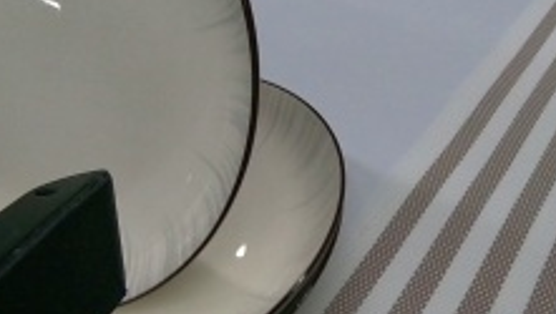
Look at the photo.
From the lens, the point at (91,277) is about 8.4 cm away.
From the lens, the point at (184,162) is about 20.1 cm away.
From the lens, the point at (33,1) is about 21.5 cm away.
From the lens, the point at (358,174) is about 27.2 cm away.
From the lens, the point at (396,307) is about 21.1 cm away.
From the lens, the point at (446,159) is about 27.1 cm away.
